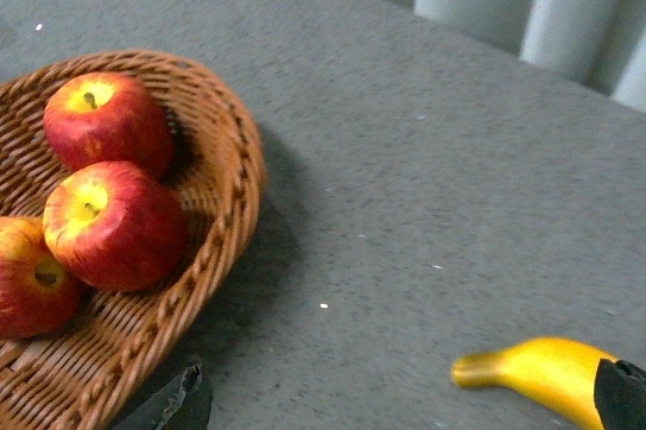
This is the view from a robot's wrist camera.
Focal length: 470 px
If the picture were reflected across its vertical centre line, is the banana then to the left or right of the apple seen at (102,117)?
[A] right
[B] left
B
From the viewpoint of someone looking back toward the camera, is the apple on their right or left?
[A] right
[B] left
A
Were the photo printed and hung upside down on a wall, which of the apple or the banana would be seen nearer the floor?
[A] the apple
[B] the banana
A
